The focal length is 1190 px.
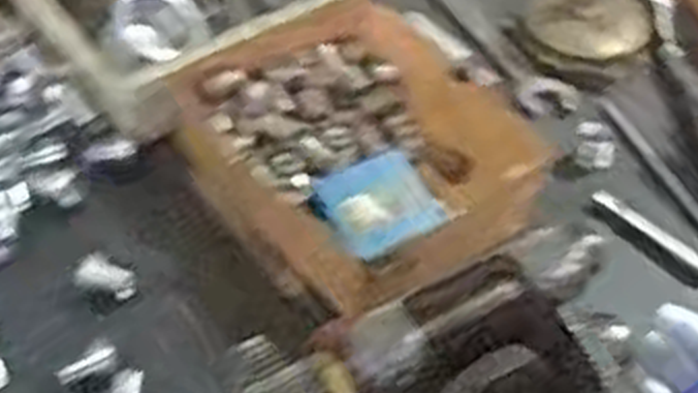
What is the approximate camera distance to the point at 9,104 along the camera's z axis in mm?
654

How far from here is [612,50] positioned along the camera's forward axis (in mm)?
712

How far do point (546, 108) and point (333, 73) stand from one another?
13.1 centimetres

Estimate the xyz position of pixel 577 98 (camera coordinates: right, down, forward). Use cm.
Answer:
(13.5, -5.8, 69.8)

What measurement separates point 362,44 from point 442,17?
0.298 ft

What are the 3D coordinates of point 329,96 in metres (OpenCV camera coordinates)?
(-0.011, -0.056, 0.656)

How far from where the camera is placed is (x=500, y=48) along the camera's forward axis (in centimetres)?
71.9

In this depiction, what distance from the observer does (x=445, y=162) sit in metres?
0.651

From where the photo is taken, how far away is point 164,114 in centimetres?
64.3

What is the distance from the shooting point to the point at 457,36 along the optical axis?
73.1 cm

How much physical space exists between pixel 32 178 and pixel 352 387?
310 millimetres

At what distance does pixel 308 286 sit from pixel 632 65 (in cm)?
25.6

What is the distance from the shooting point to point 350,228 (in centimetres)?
59.4

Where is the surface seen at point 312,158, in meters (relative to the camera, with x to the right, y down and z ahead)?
(-0.019, -0.021, 0.637)

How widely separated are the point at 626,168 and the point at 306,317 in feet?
0.688

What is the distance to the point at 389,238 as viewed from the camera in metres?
0.590

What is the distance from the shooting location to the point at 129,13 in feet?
2.064

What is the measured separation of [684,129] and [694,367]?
0.706 feet
